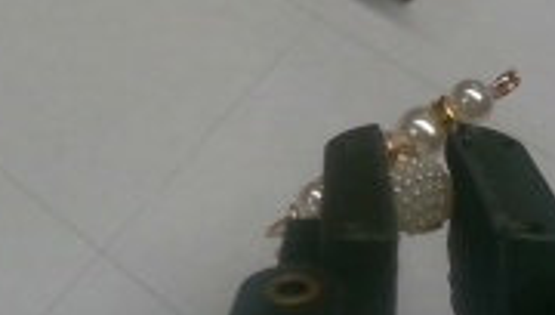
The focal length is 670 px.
What depth does the camera see the small pearl bead ornament @ (417, 180) at, in cm? Return JSON.
Answer: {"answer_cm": 9.3}
Who is nearer to the camera, point (87, 125) or point (470, 196)? Return JSON.
Answer: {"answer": "point (470, 196)"}
Measure how far point (488, 186) and the small pearl bead ornament @ (417, 180) are from each other. In cm, please. Return JSON.
Answer: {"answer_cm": 1.3}
Which lies at a shorter distance from the camera: point (488, 186) or point (84, 100)? Return JSON.
Answer: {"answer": "point (488, 186)"}
